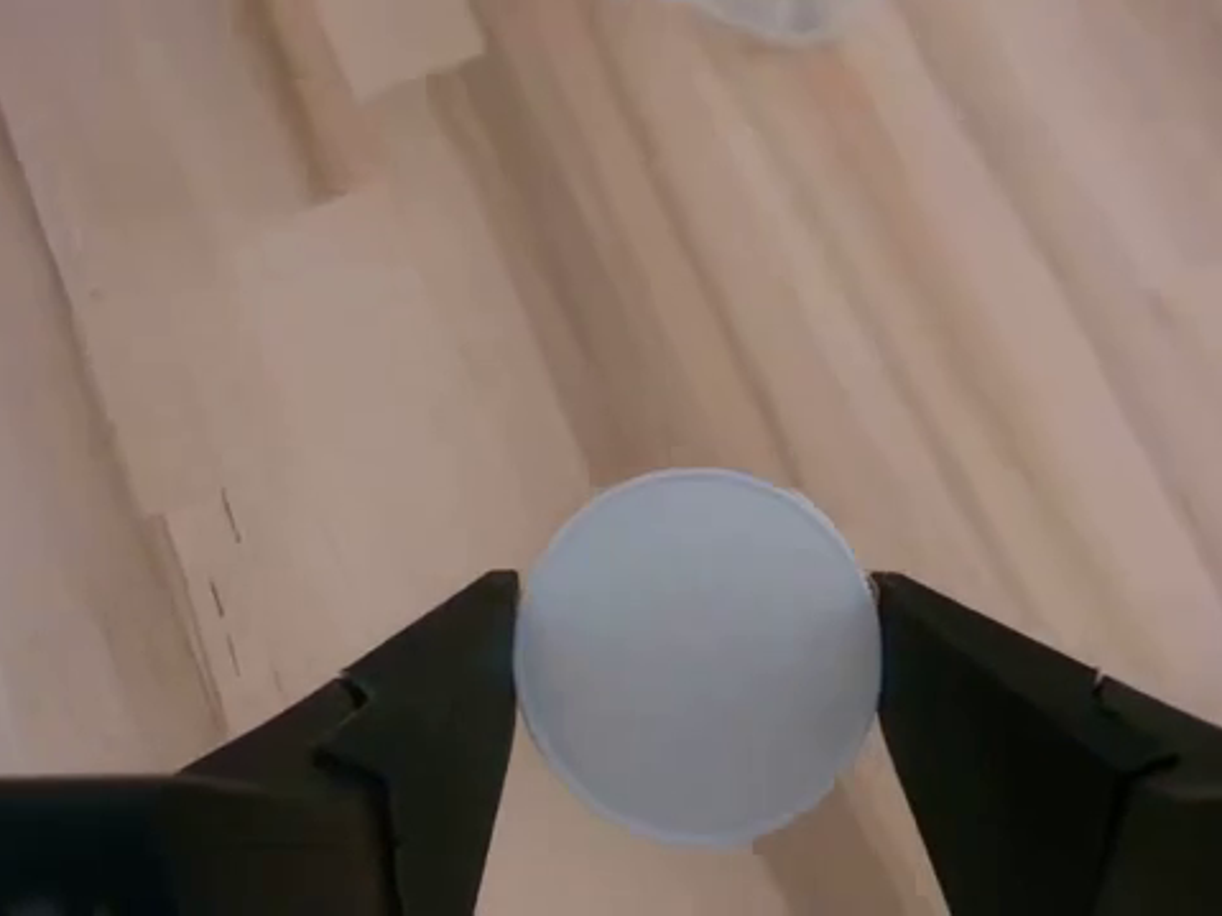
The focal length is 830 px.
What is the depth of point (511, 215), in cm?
23.2
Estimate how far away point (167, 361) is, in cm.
22.2
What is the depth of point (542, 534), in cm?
21.8
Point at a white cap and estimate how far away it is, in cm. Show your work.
Pixel: (695, 618)
Edges: (697, 470), (697, 843)
Size in pixels = 843 - 470 = 373 px
Real size: about 4.5 cm
Depth = focal length * real size / size in pixels = 830 * 4.5 / 373 = 10.0 cm
